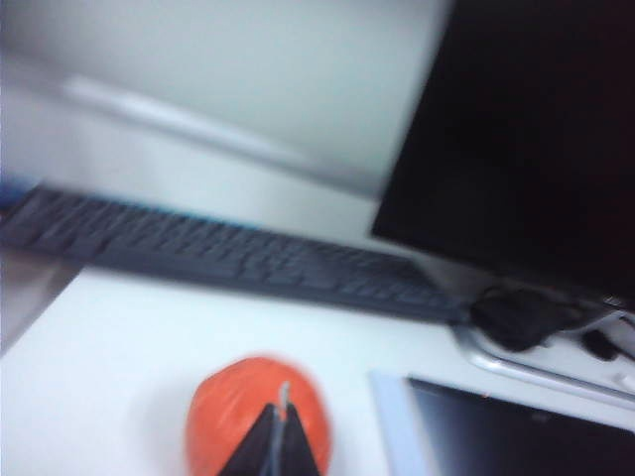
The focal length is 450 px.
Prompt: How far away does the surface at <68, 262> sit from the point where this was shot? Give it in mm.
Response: That's 361 mm.

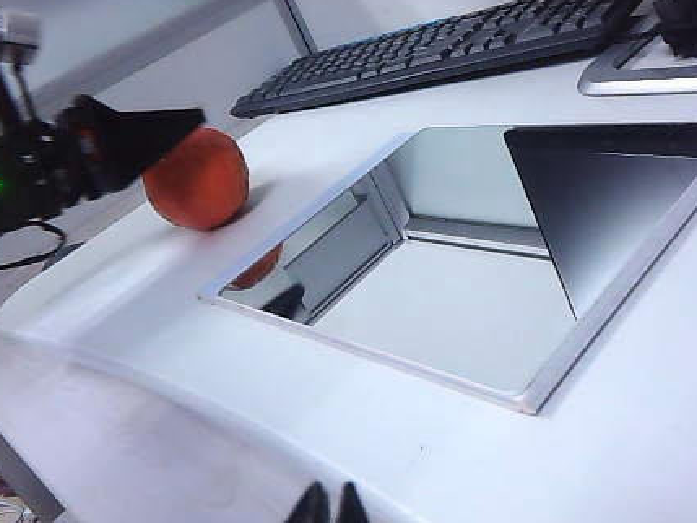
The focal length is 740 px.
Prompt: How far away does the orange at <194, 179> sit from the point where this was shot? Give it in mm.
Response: That's 533 mm.

